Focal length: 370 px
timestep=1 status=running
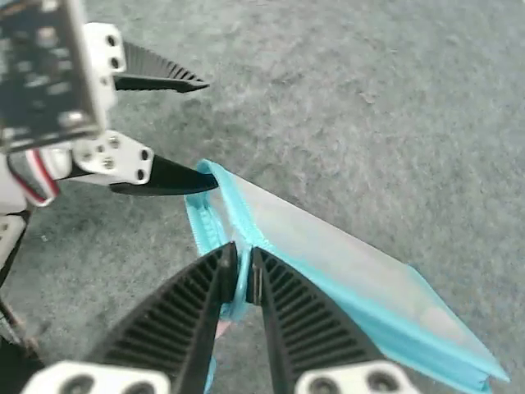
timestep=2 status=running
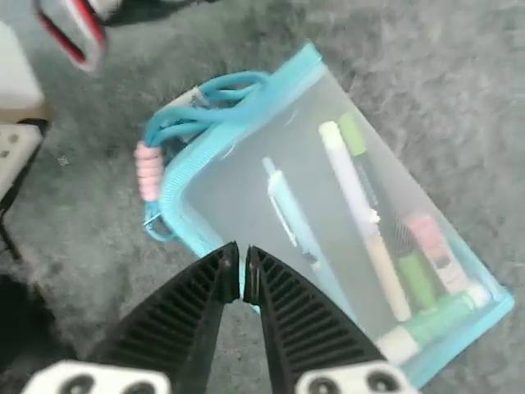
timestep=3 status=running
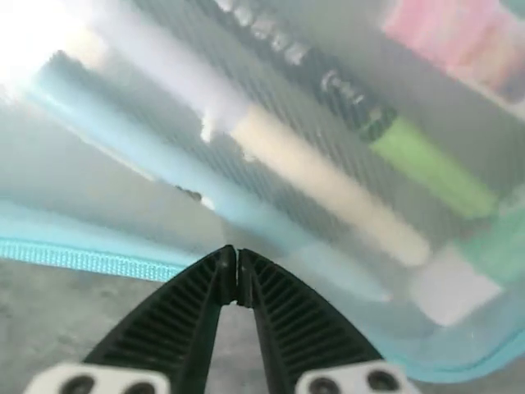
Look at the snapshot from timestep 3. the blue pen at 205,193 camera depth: 13.5 cm
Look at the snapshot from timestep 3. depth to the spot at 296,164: 12.8 cm
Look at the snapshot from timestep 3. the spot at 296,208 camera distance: 13.6 cm
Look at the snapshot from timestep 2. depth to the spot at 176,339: 8.6 cm
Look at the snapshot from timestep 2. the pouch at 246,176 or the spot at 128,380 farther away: the pouch at 246,176
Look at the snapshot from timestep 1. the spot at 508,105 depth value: 39.1 cm
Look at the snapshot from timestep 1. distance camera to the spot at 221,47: 32.5 cm
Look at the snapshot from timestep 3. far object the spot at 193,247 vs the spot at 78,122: the spot at 193,247
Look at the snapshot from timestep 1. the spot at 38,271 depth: 27.3 cm
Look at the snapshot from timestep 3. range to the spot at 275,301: 10.3 cm
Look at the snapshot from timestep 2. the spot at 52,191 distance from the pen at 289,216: 13.9 cm
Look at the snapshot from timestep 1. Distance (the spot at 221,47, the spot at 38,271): 23.2 cm
